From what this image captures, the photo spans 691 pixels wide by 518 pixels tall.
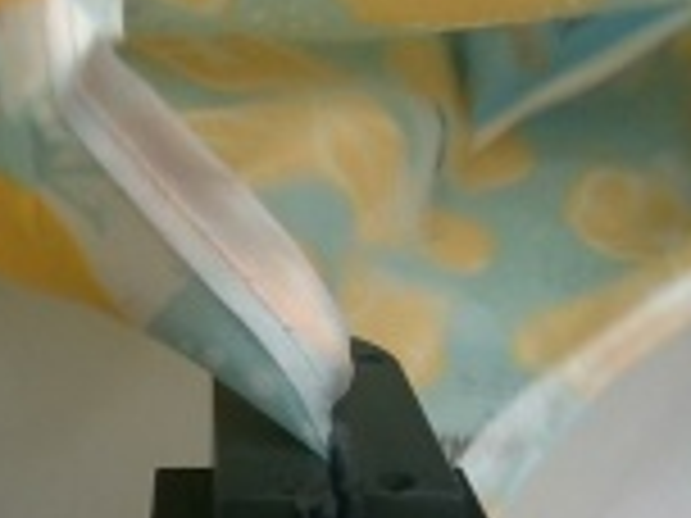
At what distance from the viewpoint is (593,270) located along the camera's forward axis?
0.20m

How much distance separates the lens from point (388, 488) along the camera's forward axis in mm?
80

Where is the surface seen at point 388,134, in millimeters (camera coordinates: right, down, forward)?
(7, -23, 193)

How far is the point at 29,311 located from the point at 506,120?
0.355ft

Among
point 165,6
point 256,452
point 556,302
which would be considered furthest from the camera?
point 556,302

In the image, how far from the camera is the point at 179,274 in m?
0.10

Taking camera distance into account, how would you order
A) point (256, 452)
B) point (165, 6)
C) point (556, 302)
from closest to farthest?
point (256, 452) → point (165, 6) → point (556, 302)

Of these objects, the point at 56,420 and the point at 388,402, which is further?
the point at 56,420

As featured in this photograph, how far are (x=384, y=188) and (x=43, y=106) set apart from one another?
98mm

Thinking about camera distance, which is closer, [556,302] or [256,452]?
[256,452]

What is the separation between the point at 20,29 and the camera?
0.336 ft

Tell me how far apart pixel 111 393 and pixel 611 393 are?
10.0cm

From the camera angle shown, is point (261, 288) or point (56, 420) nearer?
point (261, 288)

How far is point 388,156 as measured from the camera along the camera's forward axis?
191mm

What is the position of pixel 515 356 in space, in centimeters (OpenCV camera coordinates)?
(3.0, 1.8, 18.4)

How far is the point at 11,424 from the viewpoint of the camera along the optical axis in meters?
0.16

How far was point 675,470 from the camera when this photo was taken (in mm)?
198

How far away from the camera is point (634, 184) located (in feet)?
0.71

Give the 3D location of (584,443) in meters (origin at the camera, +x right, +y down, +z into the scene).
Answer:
(0.045, 0.036, 0.195)

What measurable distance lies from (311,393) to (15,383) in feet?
0.30

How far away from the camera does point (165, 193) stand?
0.10m

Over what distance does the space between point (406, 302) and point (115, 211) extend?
96 mm
